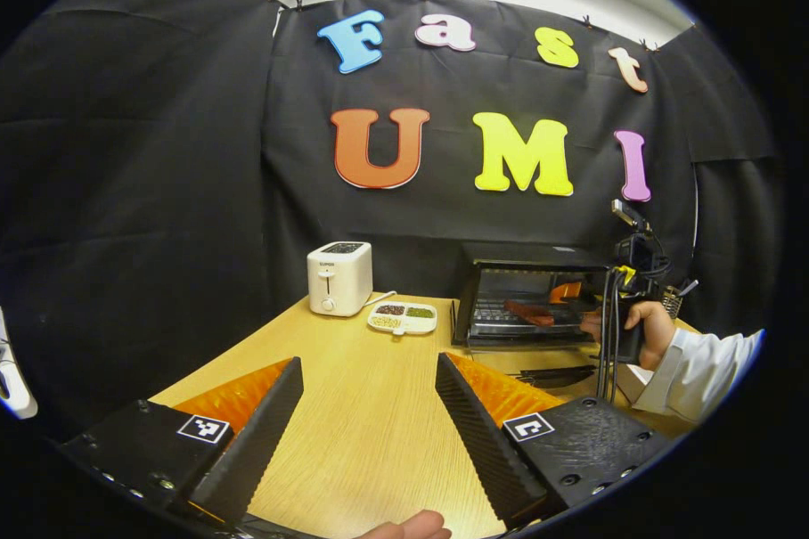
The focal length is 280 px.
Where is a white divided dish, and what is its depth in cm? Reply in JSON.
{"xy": [400, 319], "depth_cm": 60.0}
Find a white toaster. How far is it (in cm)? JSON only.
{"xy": [341, 258], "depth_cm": 60.4}
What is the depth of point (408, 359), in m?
0.456
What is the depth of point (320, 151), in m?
0.848
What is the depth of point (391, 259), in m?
0.848
